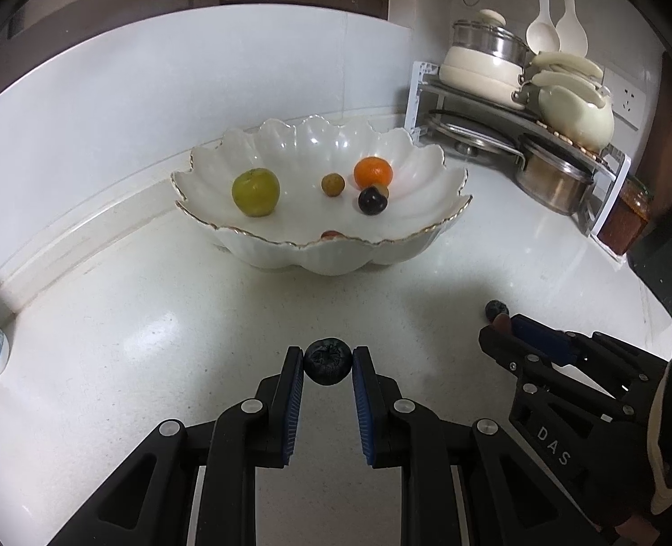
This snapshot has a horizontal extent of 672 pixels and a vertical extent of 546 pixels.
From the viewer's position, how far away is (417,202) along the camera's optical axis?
278 mm

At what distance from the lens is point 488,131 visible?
460mm

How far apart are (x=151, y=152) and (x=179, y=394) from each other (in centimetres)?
27.0

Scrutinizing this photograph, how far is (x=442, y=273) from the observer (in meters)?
0.238

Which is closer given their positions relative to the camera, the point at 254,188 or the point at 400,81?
the point at 254,188

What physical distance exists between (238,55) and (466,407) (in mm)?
422

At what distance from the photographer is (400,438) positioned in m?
0.065

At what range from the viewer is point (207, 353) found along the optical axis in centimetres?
17.2

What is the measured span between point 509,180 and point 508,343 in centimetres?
43.0

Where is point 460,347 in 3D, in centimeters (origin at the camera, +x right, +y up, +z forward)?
(9.3, -5.5, 18.5)

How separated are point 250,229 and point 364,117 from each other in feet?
1.112

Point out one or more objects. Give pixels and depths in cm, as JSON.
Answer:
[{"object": "blueberry", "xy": [327, 368], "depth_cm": 10.7}, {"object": "scalloped white bowl", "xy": [331, 253], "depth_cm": 16.2}]

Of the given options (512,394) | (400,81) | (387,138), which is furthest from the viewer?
(400,81)

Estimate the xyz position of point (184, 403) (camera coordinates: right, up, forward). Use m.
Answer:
(-0.098, -0.084, 0.144)

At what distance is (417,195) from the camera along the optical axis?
286 millimetres

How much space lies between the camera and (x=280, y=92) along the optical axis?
1.051 ft

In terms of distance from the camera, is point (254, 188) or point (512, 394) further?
point (254, 188)

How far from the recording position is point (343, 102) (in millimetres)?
403
